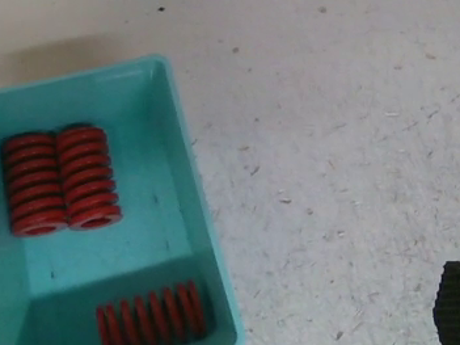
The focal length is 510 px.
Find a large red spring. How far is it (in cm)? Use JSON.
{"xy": [167, 320], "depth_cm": 26.1}
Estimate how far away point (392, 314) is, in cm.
29.0
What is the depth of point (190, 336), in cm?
25.6
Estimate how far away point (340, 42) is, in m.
0.350
